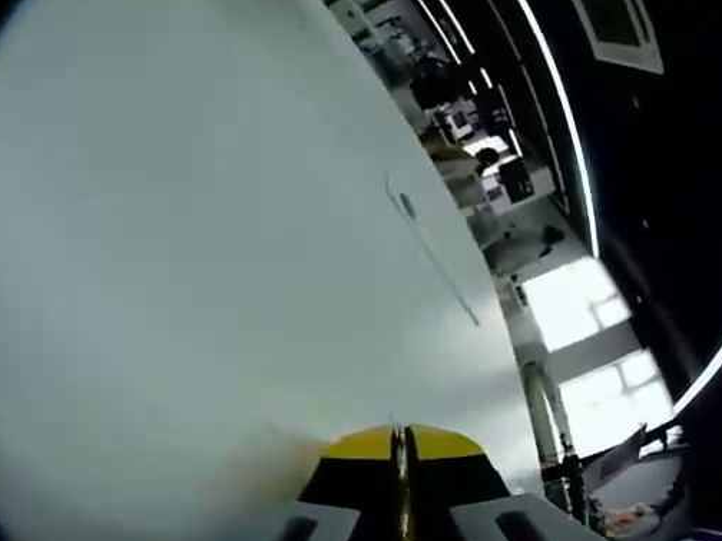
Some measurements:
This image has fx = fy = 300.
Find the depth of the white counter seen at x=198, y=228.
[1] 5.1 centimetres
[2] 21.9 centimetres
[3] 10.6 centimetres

3

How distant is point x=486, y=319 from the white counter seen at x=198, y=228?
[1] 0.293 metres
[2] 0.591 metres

2

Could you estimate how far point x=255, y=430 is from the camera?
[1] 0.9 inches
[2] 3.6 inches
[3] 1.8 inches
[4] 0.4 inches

2

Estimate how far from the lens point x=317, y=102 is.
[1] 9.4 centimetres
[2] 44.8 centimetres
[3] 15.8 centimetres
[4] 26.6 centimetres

4

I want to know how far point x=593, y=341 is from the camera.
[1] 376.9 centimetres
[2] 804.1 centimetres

1

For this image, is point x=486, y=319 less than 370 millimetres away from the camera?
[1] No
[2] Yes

1

